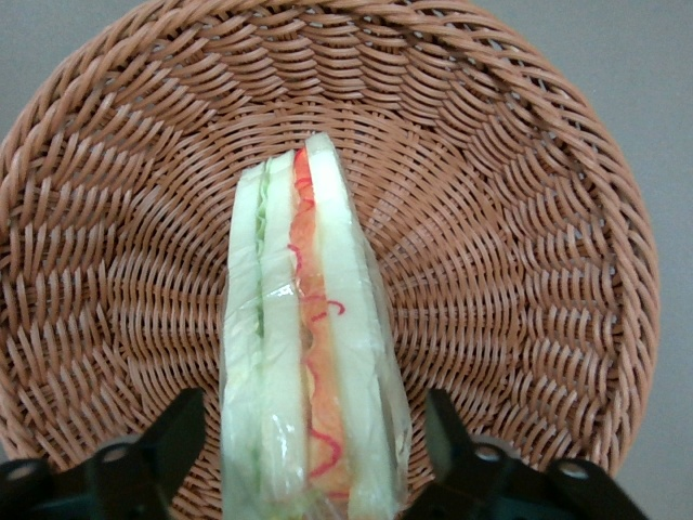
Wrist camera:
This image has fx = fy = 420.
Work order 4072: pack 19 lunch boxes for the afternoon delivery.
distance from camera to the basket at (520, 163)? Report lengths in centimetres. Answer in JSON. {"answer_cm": 18.2}
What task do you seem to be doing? I seem to be picking up a wrapped sandwich from a wicker basket or placing it there.
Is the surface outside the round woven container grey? Yes, it's grey.
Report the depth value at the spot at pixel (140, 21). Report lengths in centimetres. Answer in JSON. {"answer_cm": 15.9}
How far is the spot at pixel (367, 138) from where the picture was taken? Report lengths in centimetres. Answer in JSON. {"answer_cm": 20.3}
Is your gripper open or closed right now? My gripper is open, with its two fingers spread apart.
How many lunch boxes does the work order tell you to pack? 19 lunch boxes
